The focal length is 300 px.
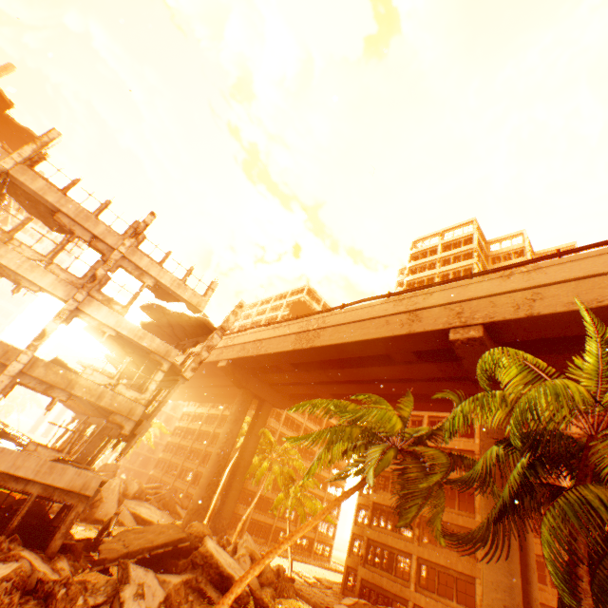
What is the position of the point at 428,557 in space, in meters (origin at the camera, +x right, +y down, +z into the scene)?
(10.29, 20.86, 25.05)

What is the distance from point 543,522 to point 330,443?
6.31 meters

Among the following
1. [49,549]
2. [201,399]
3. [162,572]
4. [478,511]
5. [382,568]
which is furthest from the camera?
[201,399]

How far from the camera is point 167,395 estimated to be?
605 inches

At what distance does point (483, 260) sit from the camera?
43.4 meters

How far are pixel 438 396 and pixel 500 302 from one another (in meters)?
7.25

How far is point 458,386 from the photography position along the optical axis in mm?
21531

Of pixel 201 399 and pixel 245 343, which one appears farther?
pixel 201 399

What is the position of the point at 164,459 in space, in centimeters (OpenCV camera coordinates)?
(-2601, 2903, 5681)

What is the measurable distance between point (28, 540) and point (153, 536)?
458cm

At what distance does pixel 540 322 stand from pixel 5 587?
66.5 ft

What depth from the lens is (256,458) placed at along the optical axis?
33.4 meters

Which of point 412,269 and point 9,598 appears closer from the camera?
point 9,598

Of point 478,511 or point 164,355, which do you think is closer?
point 164,355

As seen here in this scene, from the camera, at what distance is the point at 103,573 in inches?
488

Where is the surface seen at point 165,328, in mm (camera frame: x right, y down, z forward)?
(-9307, 1631, 20469)

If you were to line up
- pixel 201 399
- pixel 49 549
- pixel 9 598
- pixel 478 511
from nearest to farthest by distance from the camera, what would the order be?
pixel 9 598 < pixel 49 549 < pixel 478 511 < pixel 201 399

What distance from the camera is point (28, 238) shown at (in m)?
63.2

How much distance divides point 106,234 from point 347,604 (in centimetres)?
3127

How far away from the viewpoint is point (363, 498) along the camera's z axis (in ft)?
120

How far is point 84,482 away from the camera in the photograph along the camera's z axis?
12.0 meters

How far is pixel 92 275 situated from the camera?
13719mm

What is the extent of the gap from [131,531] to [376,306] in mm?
18166
